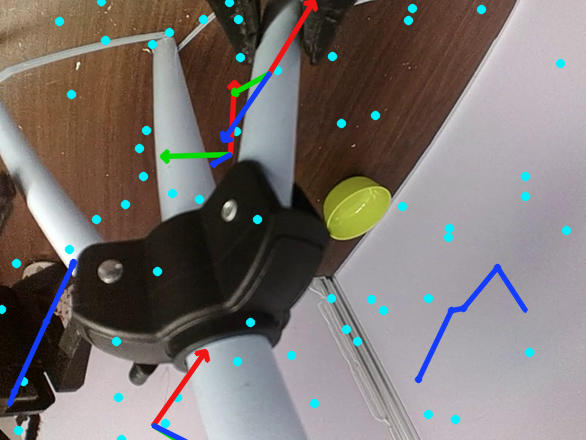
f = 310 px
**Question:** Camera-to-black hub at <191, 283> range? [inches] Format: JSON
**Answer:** {"answer_in": 2.3}

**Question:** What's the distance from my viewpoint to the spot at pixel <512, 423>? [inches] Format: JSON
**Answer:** {"answer_in": 13.0}

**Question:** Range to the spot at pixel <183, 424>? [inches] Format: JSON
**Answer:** {"answer_in": 15.7}

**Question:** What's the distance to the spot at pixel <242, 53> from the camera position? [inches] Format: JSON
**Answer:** {"answer_in": 3.3}

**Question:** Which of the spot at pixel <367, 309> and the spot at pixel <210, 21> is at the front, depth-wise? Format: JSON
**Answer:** {"answer": "spot at pixel <210, 21>"}

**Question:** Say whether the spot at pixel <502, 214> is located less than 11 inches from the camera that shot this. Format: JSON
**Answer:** {"answer": false}

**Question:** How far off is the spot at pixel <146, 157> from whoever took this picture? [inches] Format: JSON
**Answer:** {"answer_in": 12.8}

